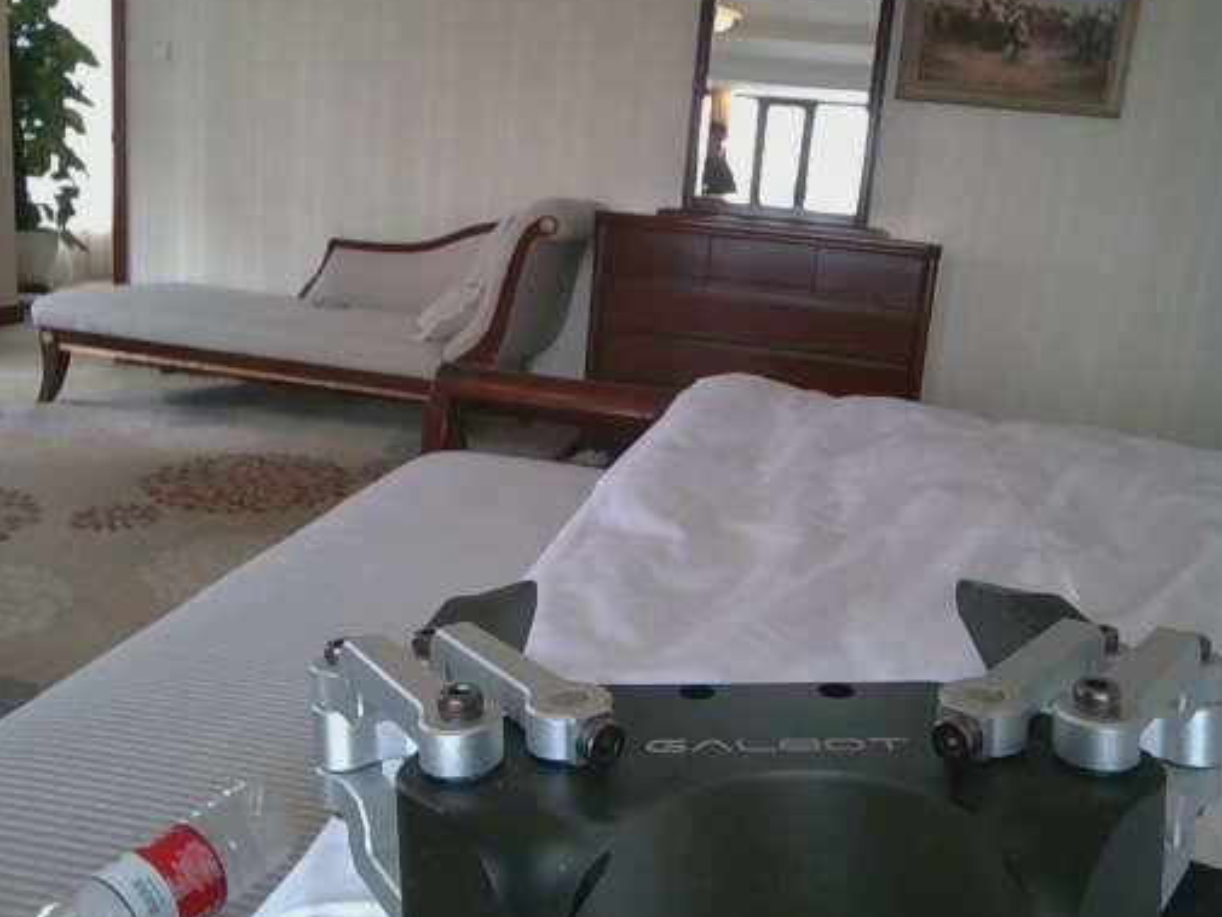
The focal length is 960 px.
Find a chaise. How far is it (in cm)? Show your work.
Location: (388, 310)
Edges: (41, 379), (572, 284)
Apparent size = √((572 − 41)² + (379 − 284)²) = 539 px
Physical size ≈ 191.1 cm
Depth = focal length × physical size ÷ apparent size = 960 × 191.1 ÷ 539 = 340.4 cm
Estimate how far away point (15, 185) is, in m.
4.697
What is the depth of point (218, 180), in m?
3.901
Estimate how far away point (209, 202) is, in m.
3.921
